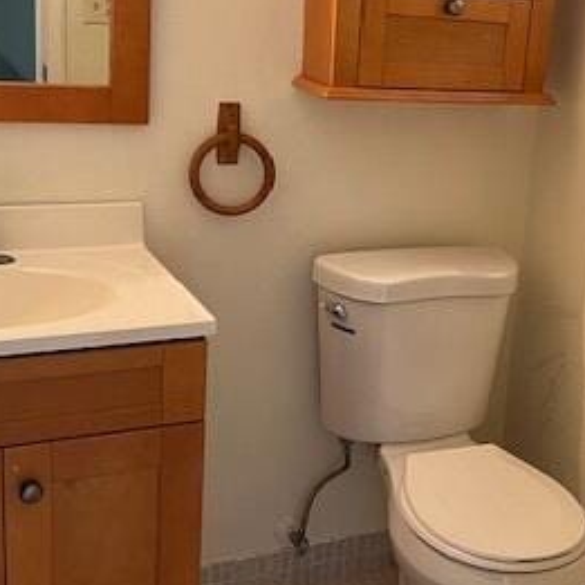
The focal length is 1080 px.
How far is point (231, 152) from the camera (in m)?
2.215
